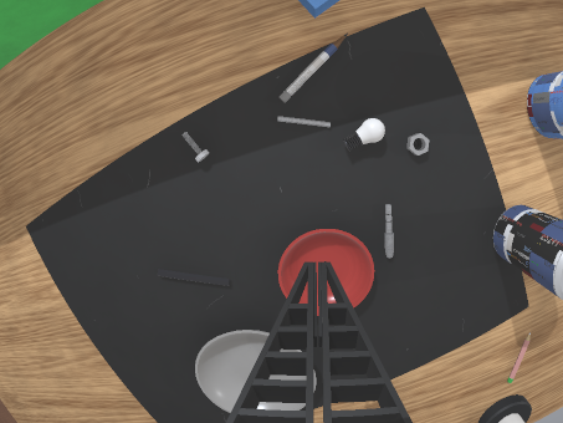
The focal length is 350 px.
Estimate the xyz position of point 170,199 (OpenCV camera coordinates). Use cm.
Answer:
(-11.6, -1.2, 34.9)

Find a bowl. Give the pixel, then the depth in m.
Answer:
(334, 250), 0.344 m

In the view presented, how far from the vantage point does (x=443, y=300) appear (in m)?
0.353

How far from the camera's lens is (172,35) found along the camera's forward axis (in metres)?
0.311

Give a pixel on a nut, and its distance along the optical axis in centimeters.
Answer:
(424, 146), 31.0 centimeters

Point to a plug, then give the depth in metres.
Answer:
[389,232], 0.332 metres

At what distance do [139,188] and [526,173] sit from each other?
1.392ft

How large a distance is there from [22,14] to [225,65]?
0.474 m

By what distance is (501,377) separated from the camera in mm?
377

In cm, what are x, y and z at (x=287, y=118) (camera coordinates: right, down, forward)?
(0.5, -8.7, 31.8)

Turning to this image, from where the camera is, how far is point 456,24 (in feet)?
0.936

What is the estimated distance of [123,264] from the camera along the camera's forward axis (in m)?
0.371

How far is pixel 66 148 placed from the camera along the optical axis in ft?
1.134

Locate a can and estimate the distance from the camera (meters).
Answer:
[551,250], 0.228 meters

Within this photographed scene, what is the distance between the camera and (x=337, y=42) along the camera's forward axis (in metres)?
0.295

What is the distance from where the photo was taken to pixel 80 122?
0.338 m

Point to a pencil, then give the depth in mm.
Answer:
(311, 69), 302 mm

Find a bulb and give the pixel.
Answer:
(366,133)

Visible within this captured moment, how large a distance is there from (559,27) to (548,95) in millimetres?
122

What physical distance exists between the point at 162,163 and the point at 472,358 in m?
0.440
